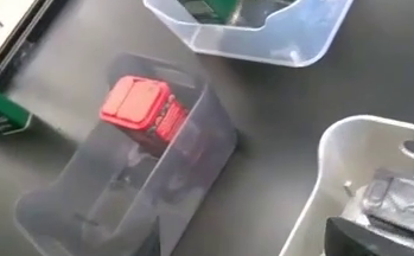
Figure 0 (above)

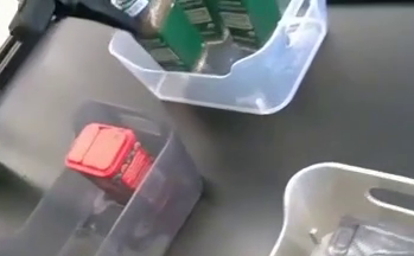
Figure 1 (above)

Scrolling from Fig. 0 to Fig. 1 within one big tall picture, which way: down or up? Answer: up
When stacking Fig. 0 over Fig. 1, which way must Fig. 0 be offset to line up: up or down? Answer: down
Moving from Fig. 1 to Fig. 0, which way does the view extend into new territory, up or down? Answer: down
